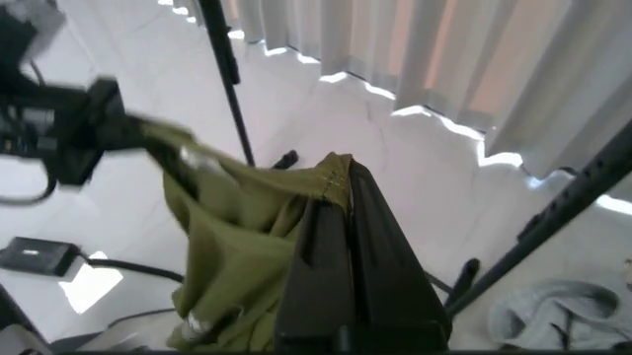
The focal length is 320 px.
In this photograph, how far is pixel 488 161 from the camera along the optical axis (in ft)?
3.947

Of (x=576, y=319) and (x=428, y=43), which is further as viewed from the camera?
(x=428, y=43)

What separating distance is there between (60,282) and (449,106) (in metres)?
1.470

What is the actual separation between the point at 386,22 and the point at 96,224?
1.276m

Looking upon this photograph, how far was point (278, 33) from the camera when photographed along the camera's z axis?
1.646 metres

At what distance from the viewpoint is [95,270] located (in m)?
0.975

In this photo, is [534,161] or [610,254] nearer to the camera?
[610,254]

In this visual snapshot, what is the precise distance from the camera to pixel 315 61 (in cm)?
162.8

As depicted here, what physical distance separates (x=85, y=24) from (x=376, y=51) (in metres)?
1.887

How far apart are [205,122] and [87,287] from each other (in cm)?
75.5

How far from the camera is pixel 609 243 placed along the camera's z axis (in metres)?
0.991

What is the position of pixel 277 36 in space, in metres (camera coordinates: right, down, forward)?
(-0.185, -0.731, 1.659)

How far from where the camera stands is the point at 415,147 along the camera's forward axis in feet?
4.137

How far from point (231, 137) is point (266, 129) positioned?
5.74 inches

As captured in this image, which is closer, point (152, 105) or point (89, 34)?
point (152, 105)

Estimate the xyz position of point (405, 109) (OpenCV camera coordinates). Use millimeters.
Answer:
(392, -293, 1376)

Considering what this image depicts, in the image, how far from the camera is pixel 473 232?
1.032 meters

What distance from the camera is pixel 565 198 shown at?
0.425m

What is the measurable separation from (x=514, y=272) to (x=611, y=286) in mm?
622

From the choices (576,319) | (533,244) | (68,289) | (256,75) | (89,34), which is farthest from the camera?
(89,34)

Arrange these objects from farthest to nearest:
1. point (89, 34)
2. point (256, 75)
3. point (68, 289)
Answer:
point (89, 34) > point (256, 75) > point (68, 289)

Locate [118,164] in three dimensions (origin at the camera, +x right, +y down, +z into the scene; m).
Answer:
(-0.784, -0.057, 1.283)

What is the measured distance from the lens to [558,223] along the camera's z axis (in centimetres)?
45.2
